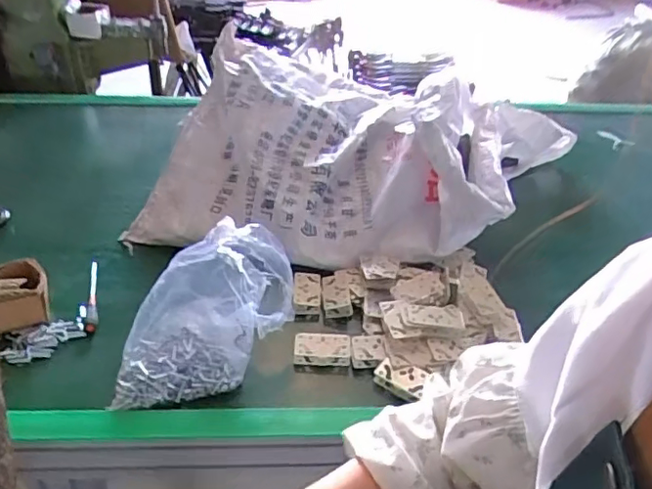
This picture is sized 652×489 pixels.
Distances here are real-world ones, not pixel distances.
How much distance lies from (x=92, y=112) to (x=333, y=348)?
1235mm

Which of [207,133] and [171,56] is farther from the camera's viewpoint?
[171,56]

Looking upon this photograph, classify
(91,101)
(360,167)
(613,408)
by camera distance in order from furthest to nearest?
(91,101), (360,167), (613,408)

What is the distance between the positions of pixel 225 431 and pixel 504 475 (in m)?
0.428

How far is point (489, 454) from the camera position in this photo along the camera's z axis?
36.2cm

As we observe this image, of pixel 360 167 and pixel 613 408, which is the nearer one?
pixel 613 408

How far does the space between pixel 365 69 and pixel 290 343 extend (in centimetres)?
150.2

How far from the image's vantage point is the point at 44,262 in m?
0.926

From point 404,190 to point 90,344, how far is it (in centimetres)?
56.4

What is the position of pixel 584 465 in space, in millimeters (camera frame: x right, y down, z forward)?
(112, 95, 253)

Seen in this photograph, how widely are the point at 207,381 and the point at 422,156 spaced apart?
553 mm

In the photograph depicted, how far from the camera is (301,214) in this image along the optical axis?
97.9 centimetres

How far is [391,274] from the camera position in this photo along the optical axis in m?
0.923

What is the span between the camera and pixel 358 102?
124.5cm

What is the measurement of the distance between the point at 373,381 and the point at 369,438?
1.239 feet

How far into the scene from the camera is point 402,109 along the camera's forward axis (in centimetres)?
120.2

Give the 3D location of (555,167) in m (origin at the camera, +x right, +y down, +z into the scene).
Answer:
(0.523, -0.175, 1.331)

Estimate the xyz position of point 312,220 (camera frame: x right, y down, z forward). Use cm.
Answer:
(-2.3, -4.0, 98.3)

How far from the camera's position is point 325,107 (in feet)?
3.785

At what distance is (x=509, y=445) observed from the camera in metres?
0.355

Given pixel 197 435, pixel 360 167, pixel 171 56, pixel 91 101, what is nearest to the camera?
pixel 197 435

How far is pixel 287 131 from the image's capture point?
41.93 inches

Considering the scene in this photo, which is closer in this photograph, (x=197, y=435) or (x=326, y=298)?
(x=197, y=435)
